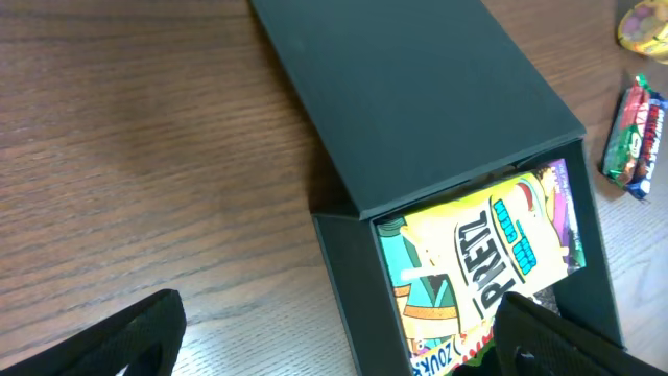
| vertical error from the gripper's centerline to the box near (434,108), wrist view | Up by 0.022 m. |
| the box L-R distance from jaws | Right by 0.063 m. |
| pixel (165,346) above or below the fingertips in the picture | Below. |
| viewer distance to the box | 0.218 m. |
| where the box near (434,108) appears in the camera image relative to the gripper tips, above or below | Above. |
